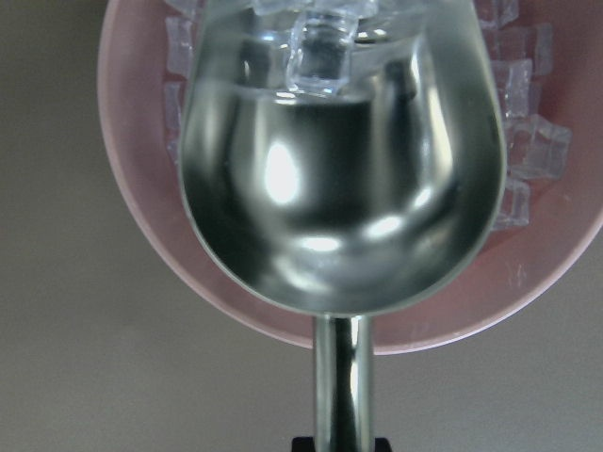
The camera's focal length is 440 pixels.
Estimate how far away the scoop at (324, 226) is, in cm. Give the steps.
True size ~ 9.0 cm
Opposite edges: (194, 227), (491, 225)
Size in the image = sqrt((491 - 194)**2 + (227 - 225)**2) = 297 px
Distance from the camera = focal length * true size / size in the image = 440 * 9.0 / 297 = 13.3 cm
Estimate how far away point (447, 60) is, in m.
0.146
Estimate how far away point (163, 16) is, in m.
0.181
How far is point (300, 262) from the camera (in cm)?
12.9
